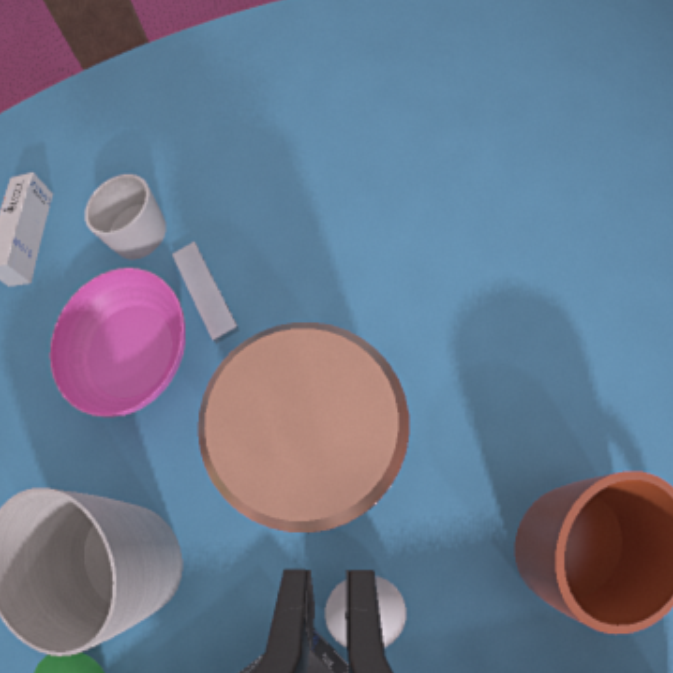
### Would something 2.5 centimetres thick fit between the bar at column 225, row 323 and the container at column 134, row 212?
No.

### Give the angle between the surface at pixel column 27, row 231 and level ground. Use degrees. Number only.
89

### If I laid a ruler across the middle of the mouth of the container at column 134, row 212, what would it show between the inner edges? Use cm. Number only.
4.1

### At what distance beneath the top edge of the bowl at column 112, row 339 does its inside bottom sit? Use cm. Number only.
2.2

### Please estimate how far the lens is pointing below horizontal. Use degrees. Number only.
70

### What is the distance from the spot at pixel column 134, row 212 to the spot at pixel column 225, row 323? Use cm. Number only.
11.2

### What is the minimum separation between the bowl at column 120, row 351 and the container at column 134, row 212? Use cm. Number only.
1.9

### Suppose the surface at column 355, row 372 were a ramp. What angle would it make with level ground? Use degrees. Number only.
0

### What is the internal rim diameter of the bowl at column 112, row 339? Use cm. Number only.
8.7

